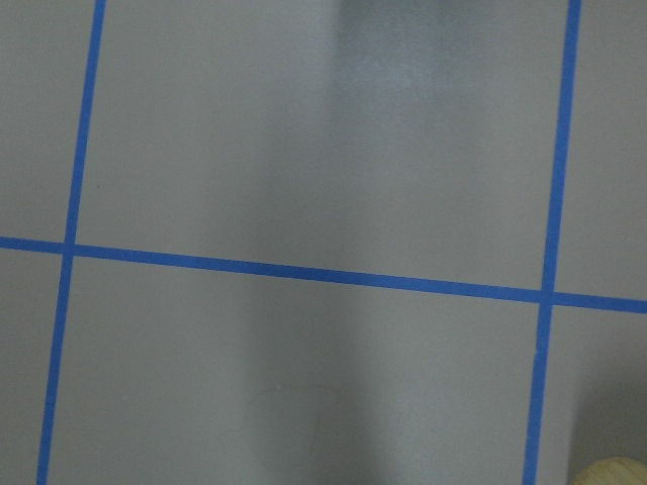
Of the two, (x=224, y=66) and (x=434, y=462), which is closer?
(x=434, y=462)

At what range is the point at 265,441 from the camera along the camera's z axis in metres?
0.38

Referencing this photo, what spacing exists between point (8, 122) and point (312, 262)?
30.1 cm

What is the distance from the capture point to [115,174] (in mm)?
402

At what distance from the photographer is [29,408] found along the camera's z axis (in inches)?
15.91

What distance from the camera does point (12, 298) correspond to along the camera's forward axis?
0.41m

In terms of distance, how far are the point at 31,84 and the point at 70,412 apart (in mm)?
290

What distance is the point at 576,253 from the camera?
35.8 cm

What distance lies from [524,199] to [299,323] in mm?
203

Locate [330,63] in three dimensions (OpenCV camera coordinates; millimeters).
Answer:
(4, -146, 385)

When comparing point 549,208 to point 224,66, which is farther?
point 224,66

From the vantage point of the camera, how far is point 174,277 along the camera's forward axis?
15.49 inches

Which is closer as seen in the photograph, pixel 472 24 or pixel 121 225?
pixel 472 24

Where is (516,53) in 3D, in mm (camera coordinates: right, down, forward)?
(151, -148, 368)

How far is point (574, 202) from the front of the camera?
36.0 cm

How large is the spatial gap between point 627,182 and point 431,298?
17.3 cm

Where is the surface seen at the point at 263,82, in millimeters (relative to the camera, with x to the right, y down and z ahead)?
(-51, -133, 390)

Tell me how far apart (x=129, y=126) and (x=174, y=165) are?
0.05m

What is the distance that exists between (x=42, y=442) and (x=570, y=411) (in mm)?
435

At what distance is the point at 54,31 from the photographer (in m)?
0.41

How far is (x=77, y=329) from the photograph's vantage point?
0.40 metres
